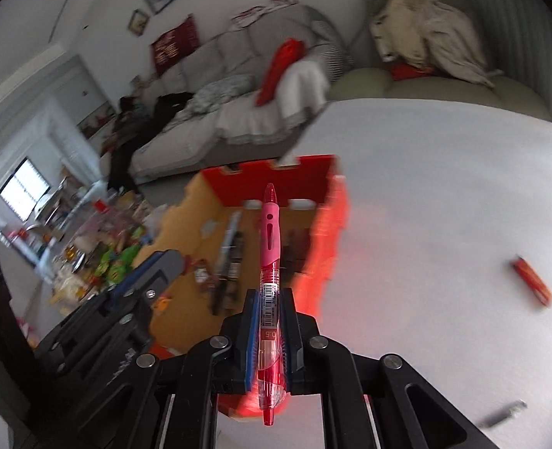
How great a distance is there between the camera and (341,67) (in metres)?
1.070

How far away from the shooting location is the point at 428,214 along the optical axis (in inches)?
10.40

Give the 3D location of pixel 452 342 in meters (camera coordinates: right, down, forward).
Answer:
(0.170, 0.110, 0.160)

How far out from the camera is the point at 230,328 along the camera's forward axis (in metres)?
0.085

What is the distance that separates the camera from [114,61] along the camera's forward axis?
1879 millimetres

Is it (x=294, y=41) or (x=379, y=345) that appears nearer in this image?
(x=379, y=345)

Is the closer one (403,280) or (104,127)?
(403,280)

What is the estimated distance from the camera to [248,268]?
1.045ft

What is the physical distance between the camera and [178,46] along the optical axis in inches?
60.33

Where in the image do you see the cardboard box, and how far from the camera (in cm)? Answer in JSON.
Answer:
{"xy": [206, 201], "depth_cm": 40.9}

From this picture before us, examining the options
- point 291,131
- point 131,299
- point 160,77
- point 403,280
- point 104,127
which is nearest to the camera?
point 131,299

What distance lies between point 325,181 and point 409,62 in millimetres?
1018

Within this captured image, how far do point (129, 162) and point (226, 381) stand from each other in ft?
7.688

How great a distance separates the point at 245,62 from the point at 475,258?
174.4cm

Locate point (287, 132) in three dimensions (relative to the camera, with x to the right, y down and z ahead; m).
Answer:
(0.054, -0.436, 1.070)

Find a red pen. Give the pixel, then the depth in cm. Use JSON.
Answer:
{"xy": [269, 279], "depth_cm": 10.9}

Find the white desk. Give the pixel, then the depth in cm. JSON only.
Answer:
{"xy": [441, 201], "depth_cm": 26.7}

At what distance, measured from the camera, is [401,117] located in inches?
16.99

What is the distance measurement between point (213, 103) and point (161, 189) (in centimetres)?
84.9

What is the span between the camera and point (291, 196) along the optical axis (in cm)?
35.0
